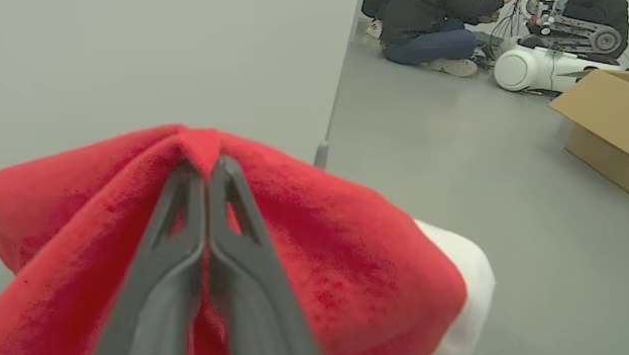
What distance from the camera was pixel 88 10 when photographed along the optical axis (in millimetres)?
658

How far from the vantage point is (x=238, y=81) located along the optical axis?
3.401 ft

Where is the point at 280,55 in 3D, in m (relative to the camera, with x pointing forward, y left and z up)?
(1.131, 0.076, 0.279)

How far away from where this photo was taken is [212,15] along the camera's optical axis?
0.892 metres

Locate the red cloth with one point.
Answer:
(47, 285)

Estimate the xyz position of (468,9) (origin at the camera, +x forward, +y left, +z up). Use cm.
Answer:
(345.3, -97.7, 109.1)

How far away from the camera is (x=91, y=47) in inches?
26.98

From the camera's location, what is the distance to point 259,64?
1077 millimetres

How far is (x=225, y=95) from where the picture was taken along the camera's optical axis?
3.342 feet

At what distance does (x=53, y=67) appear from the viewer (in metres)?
0.642

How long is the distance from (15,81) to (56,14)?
0.360 feet

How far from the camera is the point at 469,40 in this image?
11.401 feet
